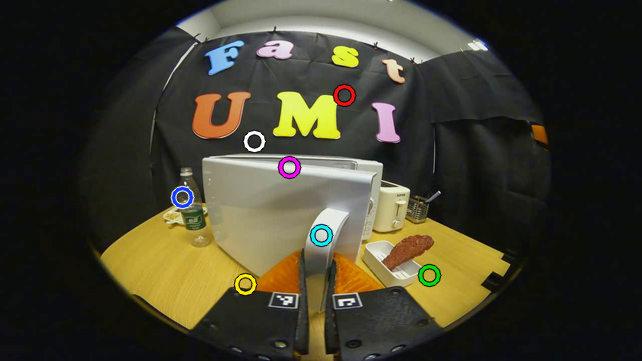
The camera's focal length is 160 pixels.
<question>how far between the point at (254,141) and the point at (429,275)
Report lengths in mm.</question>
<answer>863</answer>
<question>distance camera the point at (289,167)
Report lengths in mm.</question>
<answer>148</answer>
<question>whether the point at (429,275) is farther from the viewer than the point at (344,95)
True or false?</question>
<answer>False.</answer>
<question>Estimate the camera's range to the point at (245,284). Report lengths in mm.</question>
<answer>212</answer>
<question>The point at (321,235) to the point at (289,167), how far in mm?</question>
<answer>76</answer>
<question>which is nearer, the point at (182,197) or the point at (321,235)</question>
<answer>point at (321,235)</answer>
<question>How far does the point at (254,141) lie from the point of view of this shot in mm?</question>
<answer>703</answer>
